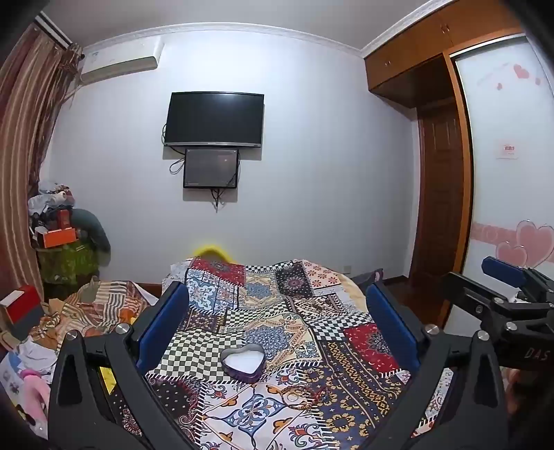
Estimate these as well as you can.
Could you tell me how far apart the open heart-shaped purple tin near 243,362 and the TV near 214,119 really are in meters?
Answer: 1.49
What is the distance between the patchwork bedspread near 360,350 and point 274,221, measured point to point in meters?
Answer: 1.32
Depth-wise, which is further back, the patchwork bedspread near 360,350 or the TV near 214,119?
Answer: TV
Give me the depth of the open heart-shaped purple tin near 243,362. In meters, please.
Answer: 0.38
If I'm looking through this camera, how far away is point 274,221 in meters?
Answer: 1.67
